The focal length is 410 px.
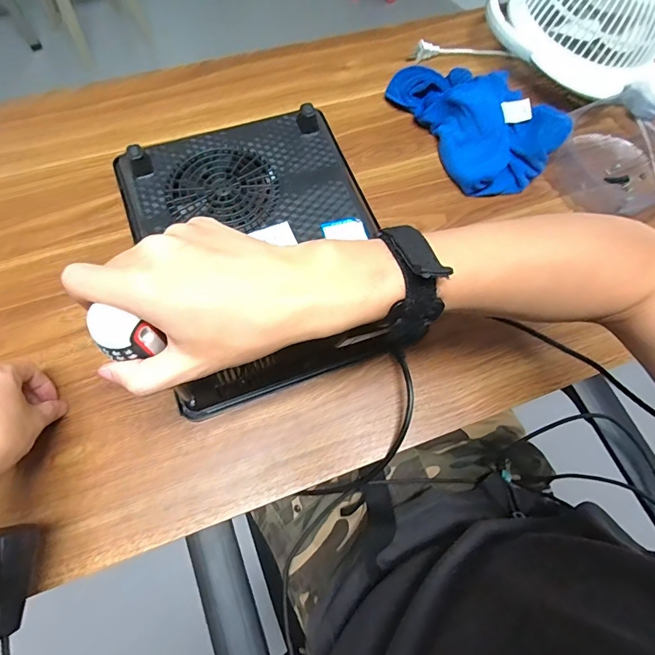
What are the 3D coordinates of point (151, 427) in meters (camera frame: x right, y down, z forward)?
(-0.176, 0.100, 0.414)

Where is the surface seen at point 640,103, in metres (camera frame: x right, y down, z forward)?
(0.453, -0.323, 0.597)

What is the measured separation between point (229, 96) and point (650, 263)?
0.55 metres

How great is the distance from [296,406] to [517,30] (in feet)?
2.02

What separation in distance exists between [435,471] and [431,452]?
29 mm

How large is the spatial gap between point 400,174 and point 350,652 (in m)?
0.53

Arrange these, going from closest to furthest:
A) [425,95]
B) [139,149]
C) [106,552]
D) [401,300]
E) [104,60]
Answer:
1. [401,300]
2. [106,552]
3. [139,149]
4. [425,95]
5. [104,60]

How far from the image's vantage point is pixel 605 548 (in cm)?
26.7

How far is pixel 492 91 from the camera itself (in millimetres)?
519

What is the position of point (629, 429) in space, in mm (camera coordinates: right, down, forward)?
(364, 123, 498)

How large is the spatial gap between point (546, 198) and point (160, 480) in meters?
0.59

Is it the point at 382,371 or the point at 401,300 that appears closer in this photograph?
the point at 401,300

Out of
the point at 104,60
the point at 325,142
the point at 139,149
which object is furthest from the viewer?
the point at 104,60

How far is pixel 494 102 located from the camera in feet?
1.70

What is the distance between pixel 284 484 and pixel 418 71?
1.850ft

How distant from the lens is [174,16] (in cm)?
176.3

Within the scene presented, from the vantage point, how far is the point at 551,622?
0.818 feet

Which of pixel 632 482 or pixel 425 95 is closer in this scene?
pixel 632 482

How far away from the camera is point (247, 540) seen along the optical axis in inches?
25.55

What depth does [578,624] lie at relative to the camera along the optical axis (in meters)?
0.24

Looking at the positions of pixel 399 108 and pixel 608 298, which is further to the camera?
pixel 399 108

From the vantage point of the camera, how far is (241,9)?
1788 mm

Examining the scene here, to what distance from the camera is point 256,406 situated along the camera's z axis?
0.42 metres
